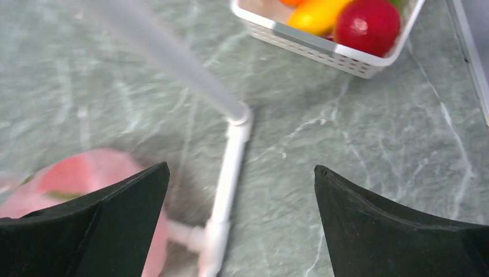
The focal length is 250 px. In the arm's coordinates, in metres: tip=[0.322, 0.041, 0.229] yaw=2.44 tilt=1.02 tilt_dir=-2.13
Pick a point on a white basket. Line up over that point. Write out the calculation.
White basket: at (294, 37)
Where the gripper would land: (279, 170)
Error right in the image ≈ 0.028 m
Error up in the image ≈ 0.157 m
Image right, in the arm's axes = (cos(yaw), sin(yaw)) = (cos(2.44), sin(2.44)) = (-0.764, 0.645)
Image up, in the arm's axes = (-sin(yaw), cos(yaw)) = (-0.645, -0.764)
Move = error right × image right + error up × image up = 0.028 × (-0.764, 0.645) + 0.157 × (-0.645, -0.764) = (-0.123, -0.102) m
Target = tip + move = (0.322, 0.041) + (-0.123, -0.102) = (0.199, -0.061) m
Length of the move = √((-0.123)² + (-0.102)²) = 0.160 m
Lined up already (within 0.02 m)? 0.160 ≥ 0.02, so no
